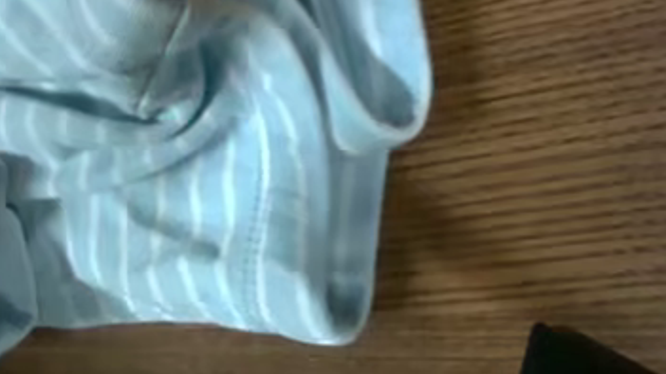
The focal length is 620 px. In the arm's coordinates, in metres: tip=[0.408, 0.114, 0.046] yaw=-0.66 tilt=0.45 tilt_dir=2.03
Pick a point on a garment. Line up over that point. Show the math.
Garment: at (86, 124)
Where the gripper would land: (312, 256)
Error right in the picture ~ -0.055 m
Error up in the picture ~ 0.022 m
Picture right, in the arm's axes = (cos(yaw), sin(yaw)) = (cos(-0.66), sin(-0.66)) = (0.790, -0.613)
Picture up, in the arm's axes = (-sin(yaw), cos(yaw)) = (0.613, 0.790)
Move = error right * picture right + error up * picture up = -0.055 * (0.790, -0.613) + 0.022 * (0.613, 0.790) = (-0.030, 0.051) m
Target = tip + move = (0.408, 0.114) + (-0.030, 0.051) = (0.378, 0.165) m
Distance to move = sqrt((-0.030)**2 + 0.051**2) = 0.059 m
Lined up to begin with (within 0.02 m)? 0.059 >= 0.02, so no
